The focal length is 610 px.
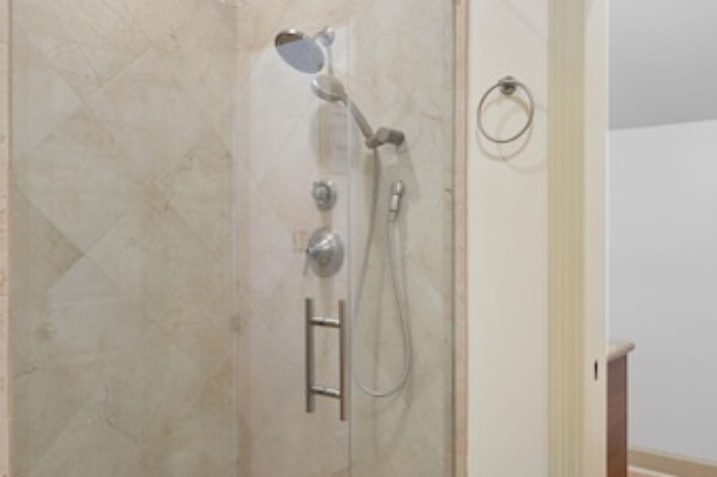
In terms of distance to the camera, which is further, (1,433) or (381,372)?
(381,372)

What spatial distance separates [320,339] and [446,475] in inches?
22.5

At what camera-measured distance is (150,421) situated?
1.44 meters

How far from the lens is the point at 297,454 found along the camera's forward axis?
1.65 m

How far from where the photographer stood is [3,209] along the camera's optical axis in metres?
0.84

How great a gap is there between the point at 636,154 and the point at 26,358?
316 cm

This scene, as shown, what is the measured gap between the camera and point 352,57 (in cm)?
158

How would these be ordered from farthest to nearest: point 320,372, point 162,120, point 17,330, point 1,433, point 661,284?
point 661,284 → point 320,372 → point 162,120 → point 17,330 → point 1,433

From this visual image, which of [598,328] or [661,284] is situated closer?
[598,328]

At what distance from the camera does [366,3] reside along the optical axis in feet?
5.24

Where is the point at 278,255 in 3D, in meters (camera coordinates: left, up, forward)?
(0.20, -0.04, 1.55)

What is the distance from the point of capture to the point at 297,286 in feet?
5.21

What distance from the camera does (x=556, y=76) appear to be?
1.52 meters

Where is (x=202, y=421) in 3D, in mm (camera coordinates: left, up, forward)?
(380, -450, 1533)

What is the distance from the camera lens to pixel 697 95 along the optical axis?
9.58 ft

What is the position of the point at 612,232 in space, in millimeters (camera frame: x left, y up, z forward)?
(-1469, 36, 3463)

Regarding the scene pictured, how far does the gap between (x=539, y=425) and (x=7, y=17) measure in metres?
1.44

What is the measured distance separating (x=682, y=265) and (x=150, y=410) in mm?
2861

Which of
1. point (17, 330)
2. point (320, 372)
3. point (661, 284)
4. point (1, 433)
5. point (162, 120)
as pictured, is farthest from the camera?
point (661, 284)

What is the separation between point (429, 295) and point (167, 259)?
0.73 m

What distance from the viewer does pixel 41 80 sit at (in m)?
1.10

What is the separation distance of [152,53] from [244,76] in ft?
0.72

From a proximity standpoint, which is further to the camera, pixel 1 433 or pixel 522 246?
pixel 522 246
